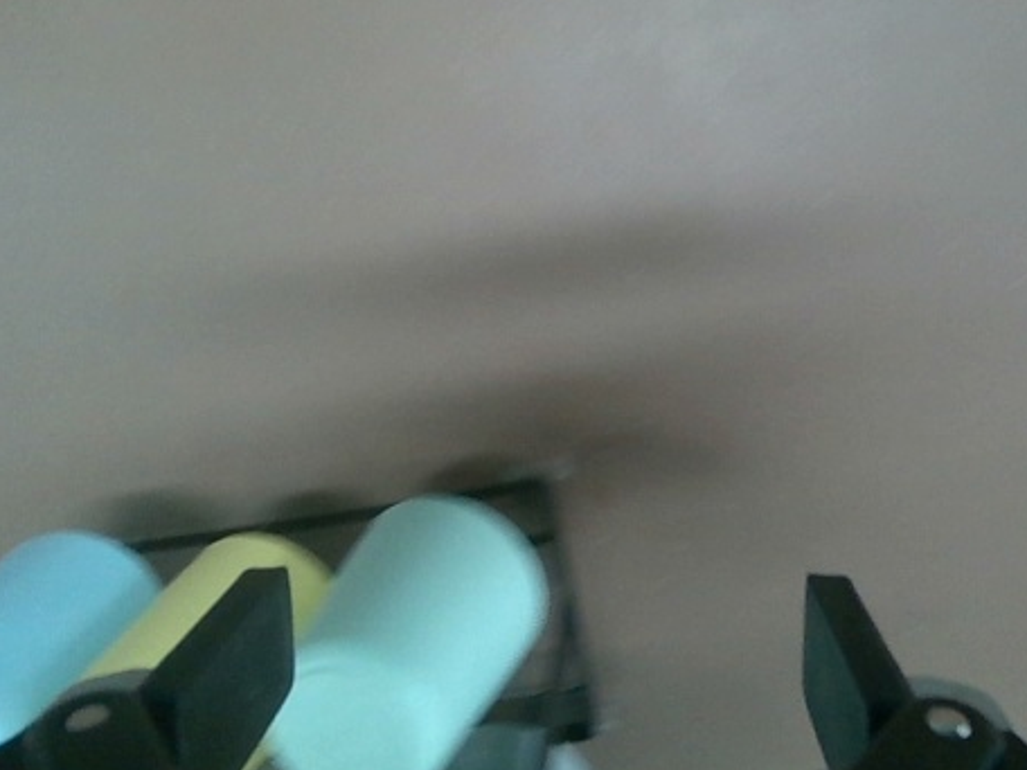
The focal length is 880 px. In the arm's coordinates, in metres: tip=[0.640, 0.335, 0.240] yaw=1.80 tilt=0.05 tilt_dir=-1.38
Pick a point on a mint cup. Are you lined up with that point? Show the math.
Mint cup: at (417, 647)
Where the gripper would land: (610, 345)
Offset right in the picture ≈ -0.053 m
Offset up in the picture ≈ -0.065 m
Picture right, in the arm's axes = (cos(yaw), sin(yaw)) = (cos(1.80), sin(1.80)) = (-0.227, 0.974)
Picture up, in the arm's axes = (-sin(yaw), cos(yaw)) = (-0.974, -0.227)
Move = offset right × picture right + offset up × picture up = -0.053 × (-0.227, 0.974) + (-0.065) × (-0.974, -0.227) = (0.075, -0.037) m
Target = tip + move = (0.640, 0.335) + (0.075, -0.037) = (0.715, 0.298) m
Length of the move = √(0.075² + (-0.037)²) = 0.084 m
Lined up (within 0.02 m)? 0.084 ≥ 0.02, so no
